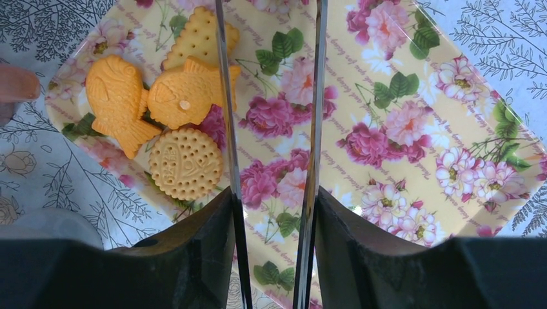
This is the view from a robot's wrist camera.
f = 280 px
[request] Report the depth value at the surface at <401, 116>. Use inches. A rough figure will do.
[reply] roughly 8 in
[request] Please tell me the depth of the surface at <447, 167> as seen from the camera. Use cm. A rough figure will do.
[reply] roughly 21 cm
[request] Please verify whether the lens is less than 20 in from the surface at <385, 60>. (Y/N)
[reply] Y
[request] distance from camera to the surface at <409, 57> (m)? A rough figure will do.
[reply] roughly 0.19 m
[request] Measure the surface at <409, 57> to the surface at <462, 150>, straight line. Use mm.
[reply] roughly 81 mm
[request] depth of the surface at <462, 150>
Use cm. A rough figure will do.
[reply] roughly 21 cm
